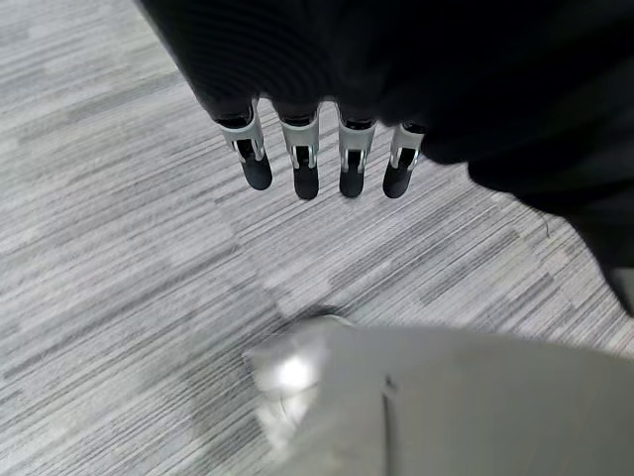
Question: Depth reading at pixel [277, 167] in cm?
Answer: 63.5

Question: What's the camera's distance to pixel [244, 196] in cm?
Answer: 60.2

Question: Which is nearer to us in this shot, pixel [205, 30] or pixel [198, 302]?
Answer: pixel [205, 30]

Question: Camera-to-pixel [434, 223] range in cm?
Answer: 65.6

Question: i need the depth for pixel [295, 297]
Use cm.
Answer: 56.2

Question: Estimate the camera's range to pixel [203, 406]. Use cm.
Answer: 49.1

